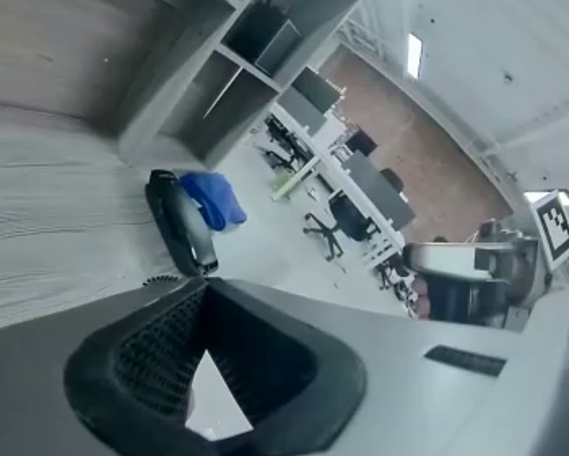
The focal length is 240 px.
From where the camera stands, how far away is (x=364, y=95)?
14.991 feet

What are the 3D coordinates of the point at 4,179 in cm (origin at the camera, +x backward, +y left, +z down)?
(-17.7, 34.4, -3.4)

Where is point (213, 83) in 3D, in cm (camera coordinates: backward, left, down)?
(-51.6, 16.0, -35.1)

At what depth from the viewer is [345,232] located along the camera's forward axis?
3.04 metres

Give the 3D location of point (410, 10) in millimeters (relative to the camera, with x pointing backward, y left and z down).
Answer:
(-2409, -1871, -2557)

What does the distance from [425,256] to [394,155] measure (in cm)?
497.8

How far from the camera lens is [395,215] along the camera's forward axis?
2.46 m

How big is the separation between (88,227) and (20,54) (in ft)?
0.97

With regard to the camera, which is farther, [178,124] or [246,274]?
[178,124]

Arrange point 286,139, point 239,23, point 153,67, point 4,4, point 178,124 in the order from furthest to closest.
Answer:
point 286,139 → point 178,124 → point 239,23 → point 153,67 → point 4,4

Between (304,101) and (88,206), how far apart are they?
260.6 centimetres

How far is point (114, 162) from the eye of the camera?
35.7 cm

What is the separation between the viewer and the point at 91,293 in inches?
9.29

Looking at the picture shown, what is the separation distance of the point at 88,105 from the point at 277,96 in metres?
0.41

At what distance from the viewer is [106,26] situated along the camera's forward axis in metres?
0.23

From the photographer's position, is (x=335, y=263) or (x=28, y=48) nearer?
(x=28, y=48)

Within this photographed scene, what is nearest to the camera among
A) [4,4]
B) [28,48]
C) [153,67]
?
[4,4]

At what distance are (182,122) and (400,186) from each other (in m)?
2.83

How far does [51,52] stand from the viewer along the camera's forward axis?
19.3 centimetres

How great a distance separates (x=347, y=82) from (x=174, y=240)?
539.2 centimetres

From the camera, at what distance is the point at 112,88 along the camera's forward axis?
332 mm

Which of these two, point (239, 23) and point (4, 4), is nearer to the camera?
point (4, 4)

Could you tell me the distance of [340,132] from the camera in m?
2.46
